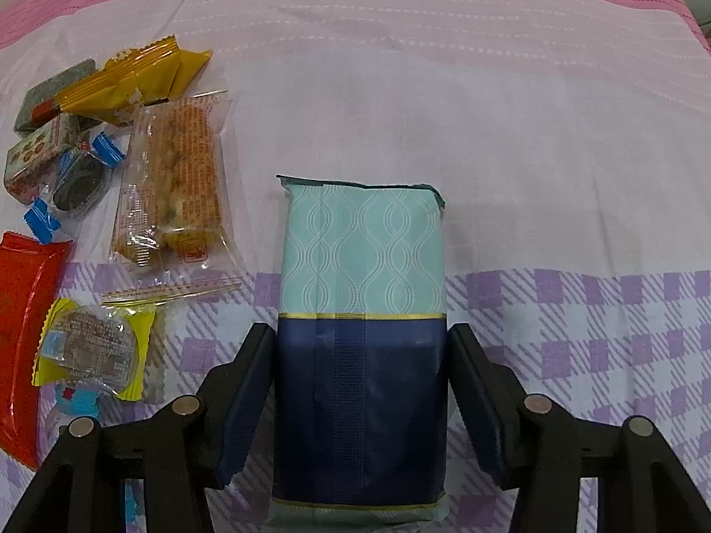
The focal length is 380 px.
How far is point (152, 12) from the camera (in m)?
0.215
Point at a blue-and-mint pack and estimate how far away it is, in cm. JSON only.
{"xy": [361, 339], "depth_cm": 10.4}
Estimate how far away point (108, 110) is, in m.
0.149
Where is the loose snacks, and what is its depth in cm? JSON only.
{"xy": [79, 182], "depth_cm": 13.8}
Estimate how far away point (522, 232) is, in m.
0.139
